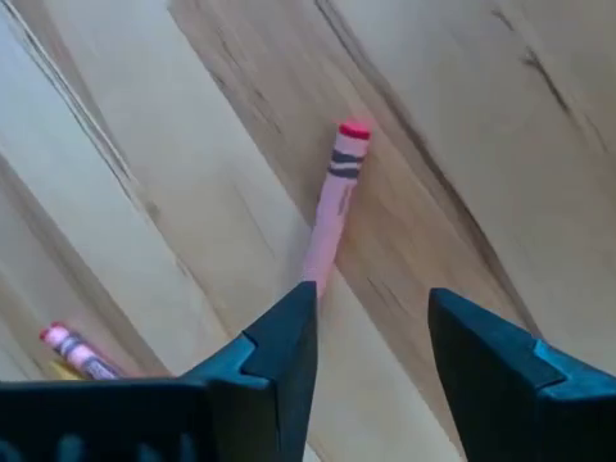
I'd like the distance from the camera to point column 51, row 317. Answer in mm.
183
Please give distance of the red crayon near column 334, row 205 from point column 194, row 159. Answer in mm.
48
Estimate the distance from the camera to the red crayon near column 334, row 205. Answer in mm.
121
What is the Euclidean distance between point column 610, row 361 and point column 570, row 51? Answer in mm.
86
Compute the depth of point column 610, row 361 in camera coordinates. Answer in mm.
112
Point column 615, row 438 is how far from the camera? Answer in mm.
42
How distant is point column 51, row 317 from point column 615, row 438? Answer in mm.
199
